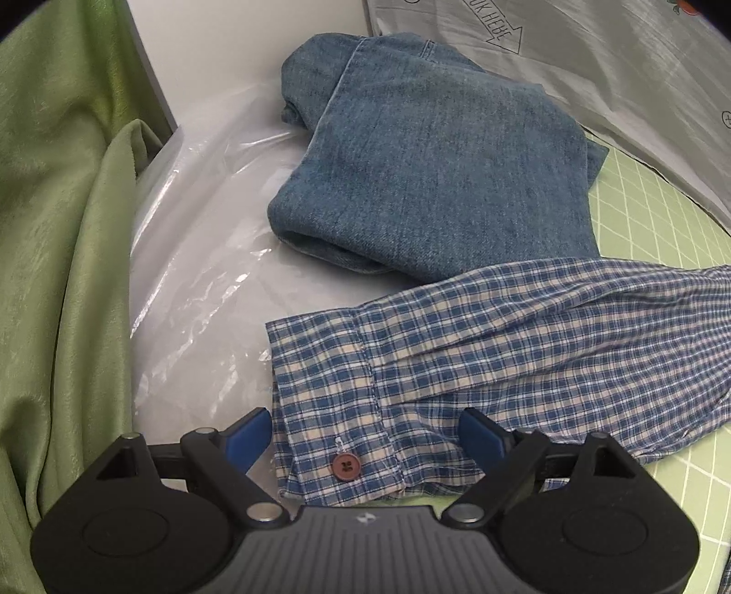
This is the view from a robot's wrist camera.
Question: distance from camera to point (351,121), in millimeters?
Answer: The depth is 240 millimeters.

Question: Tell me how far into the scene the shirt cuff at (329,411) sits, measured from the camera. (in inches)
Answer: 5.6 inches, roughly.

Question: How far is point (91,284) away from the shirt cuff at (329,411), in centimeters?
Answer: 15.0 centimeters or so.

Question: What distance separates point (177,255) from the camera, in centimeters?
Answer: 21.9 centimeters or so.

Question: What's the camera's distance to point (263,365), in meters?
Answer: The camera is 0.180 meters from point (263,365).

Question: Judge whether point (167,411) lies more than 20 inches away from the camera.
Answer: no

